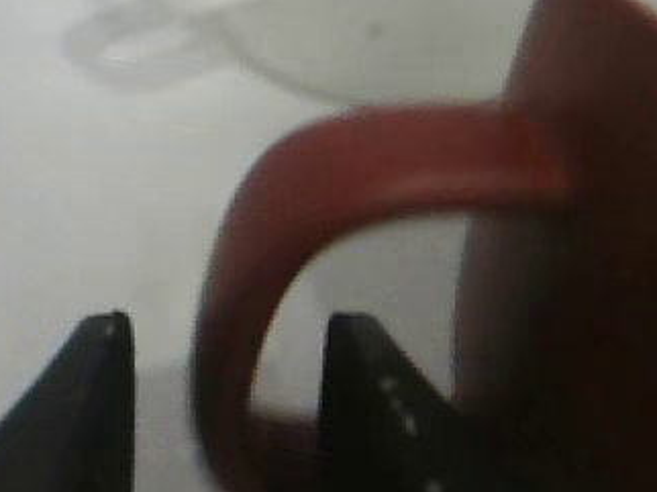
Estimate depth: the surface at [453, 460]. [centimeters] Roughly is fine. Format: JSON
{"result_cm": 9}
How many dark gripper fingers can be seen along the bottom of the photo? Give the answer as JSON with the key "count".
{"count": 2}
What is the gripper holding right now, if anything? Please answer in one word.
Nothing
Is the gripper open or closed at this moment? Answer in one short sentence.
The gripper is open.
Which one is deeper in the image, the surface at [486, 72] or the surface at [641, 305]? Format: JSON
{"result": "surface at [486, 72]"}
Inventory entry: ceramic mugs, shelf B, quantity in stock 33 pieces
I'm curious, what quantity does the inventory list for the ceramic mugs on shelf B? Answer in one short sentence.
The inventory lists 33 pieces in stock.
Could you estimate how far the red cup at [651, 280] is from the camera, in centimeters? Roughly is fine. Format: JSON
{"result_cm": 9}
